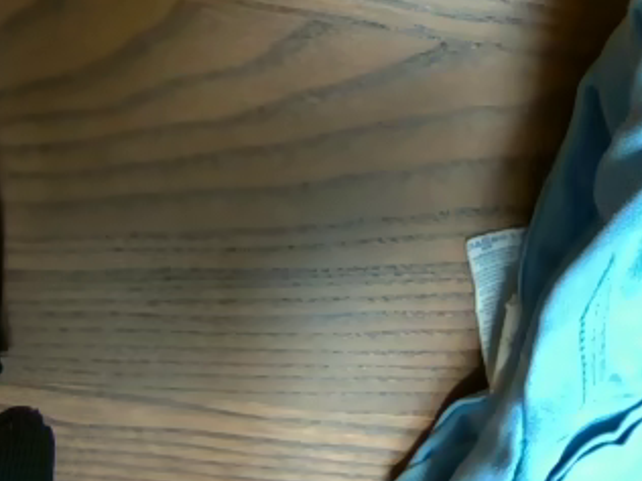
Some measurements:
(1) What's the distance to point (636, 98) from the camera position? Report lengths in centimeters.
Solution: about 13.2 centimeters
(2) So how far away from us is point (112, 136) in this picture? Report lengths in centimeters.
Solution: about 17.3 centimeters
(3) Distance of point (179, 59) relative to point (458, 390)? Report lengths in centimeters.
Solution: about 13.0 centimeters
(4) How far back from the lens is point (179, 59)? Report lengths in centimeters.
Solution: about 16.4 centimeters
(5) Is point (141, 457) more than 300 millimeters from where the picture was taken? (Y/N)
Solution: N
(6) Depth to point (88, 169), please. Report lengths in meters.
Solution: about 0.177 meters
